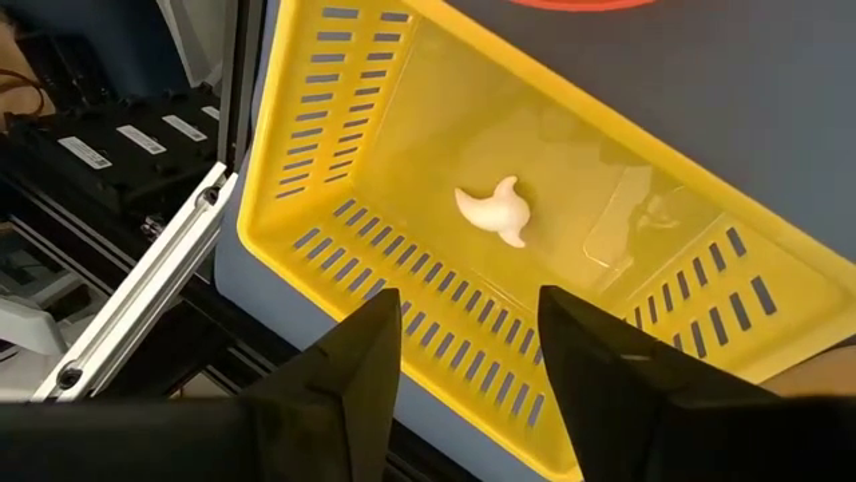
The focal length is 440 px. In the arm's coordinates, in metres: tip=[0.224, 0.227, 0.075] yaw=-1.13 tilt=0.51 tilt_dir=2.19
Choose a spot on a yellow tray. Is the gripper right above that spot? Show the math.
Yellow tray: at (415, 111)
Spot straight below the gripper: (546, 216)
Offset right in the image ≈ -0.055 m
Offset up in the image ≈ 0.035 m
Image right, in the arm's axes = (cos(yaw), sin(yaw)) = (cos(-1.13), sin(-1.13)) = (0.427, -0.904)
Image up, in the arm's axes = (-sin(yaw), cos(yaw)) = (0.904, 0.427)
Move = offset right · image right + offset up · image up = -0.055 · (0.427, -0.904) + 0.035 · (0.904, 0.427) = (0.008, 0.065) m
New position = tip + move = (0.224, 0.227) + (0.008, 0.065) = (0.232, 0.292) m
Distance to move = √(0.008² + 0.065²) = 0.065 m
Lined up (within 0.02 m)? 0.065 ≥ 0.02, so no
